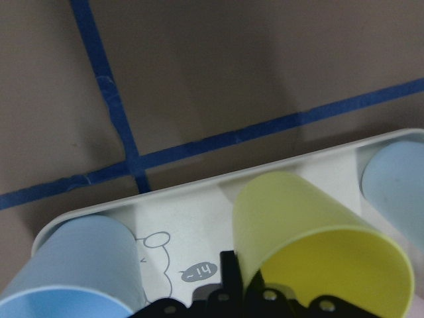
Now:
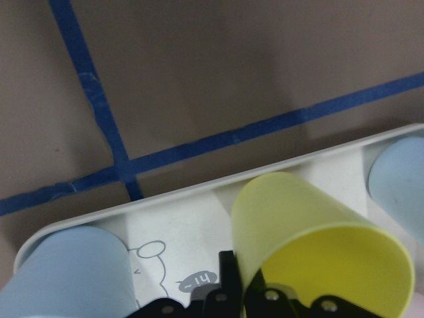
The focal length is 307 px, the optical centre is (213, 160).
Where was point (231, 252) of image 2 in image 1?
on the gripper
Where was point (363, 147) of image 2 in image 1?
[356, 149]
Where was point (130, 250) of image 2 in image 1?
[138, 239]
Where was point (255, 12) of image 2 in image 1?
[257, 24]
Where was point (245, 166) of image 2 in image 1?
[246, 164]
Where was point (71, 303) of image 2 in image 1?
[88, 276]
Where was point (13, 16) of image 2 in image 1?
[41, 24]
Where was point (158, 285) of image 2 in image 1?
[162, 274]
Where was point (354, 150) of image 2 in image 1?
[348, 151]
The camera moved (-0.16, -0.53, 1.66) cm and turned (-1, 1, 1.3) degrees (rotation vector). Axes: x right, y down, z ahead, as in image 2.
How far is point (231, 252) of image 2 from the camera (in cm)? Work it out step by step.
Same point in image 1: it moves with the camera, so can't triangulate
Depth ≈ 15.7 cm
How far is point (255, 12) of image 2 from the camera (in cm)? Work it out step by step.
Same point in image 1: (257, 24)
Lens distortion: small
With the camera's turn undone = (257, 24) rotated by (1, -1, -1.3) degrees = (249, 17)
Parallax in x = 249 − 255 = -6 px, too small to triangulate
Depth ≈ 17.3 cm
